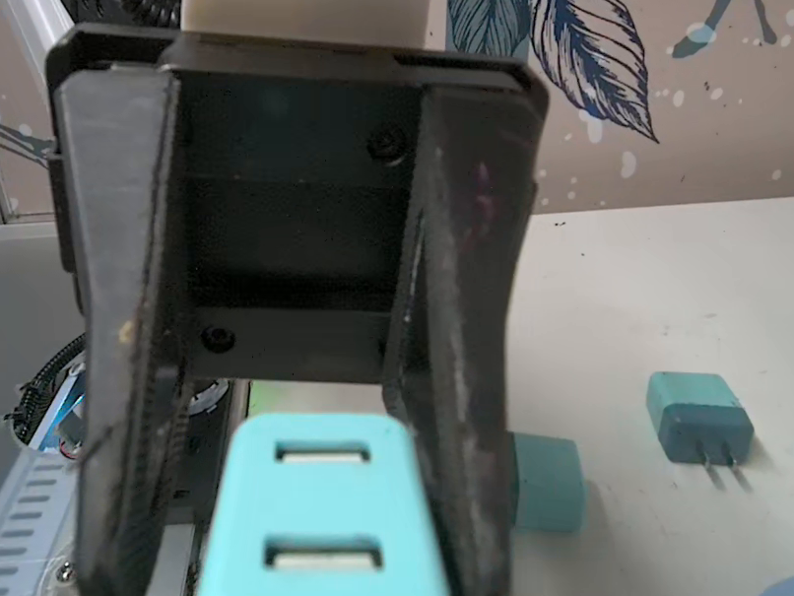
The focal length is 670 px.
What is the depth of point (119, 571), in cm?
7.2
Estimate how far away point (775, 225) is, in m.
0.60
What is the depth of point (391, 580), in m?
0.07
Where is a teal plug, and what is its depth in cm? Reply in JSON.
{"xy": [706, 431], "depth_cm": 35.2}
